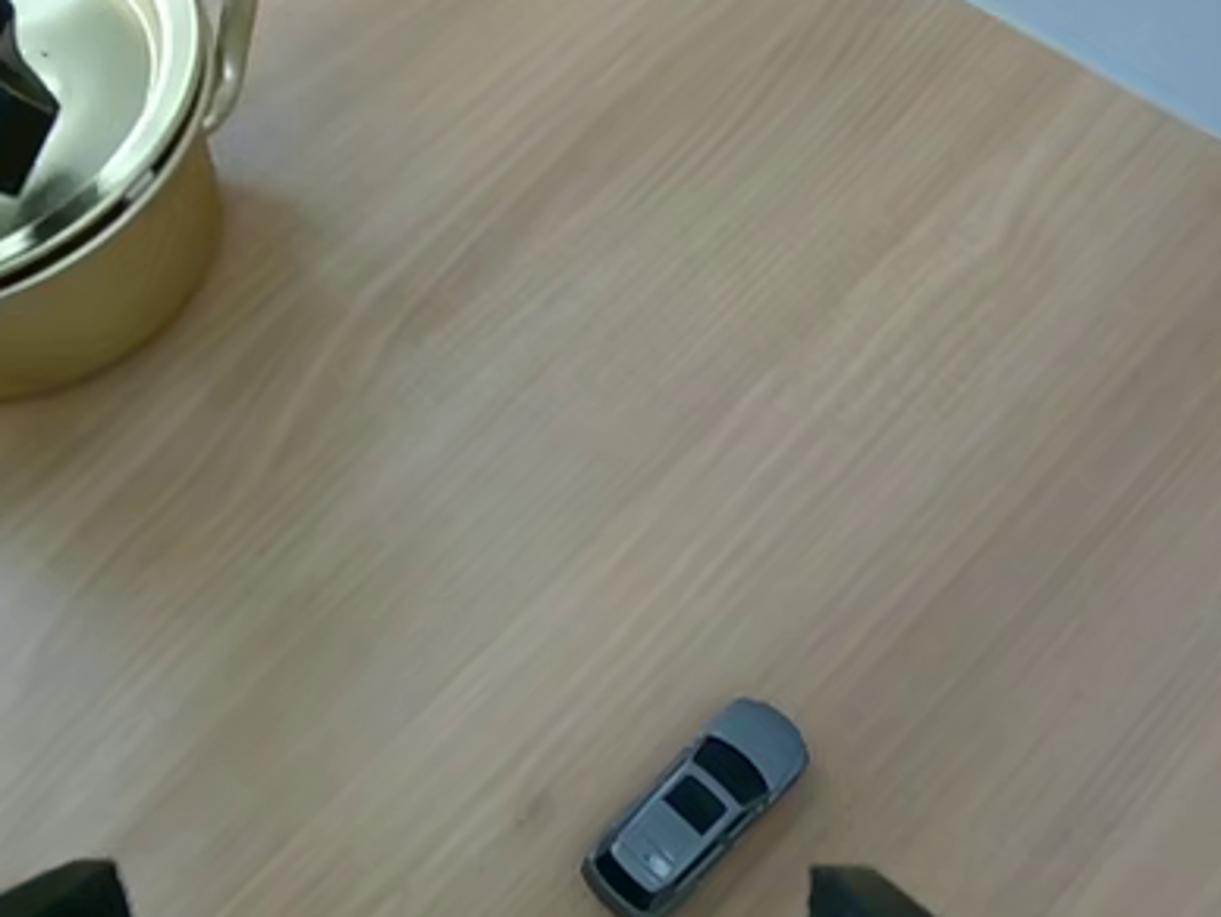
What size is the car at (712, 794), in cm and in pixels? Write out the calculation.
Real size ≈ 6.7 cm
Opposite edges: (607, 905), (785, 720)
Size in pixels = √((785 − 607)² + (905 − 720)²) = 257 px
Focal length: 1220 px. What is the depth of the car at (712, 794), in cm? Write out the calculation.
Distance = focal length × real size ÷ size in pixels = 1220 × 6.7 ÷ 257 = 31.8 cm
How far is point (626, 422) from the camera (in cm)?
38.0
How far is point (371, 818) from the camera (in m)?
0.330
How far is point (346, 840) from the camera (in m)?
0.328
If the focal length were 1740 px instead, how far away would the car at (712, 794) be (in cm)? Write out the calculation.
Distance = focal length × real size ÷ size in pixels = 1740 × 6.7 ÷ 257 = 45.4 cm
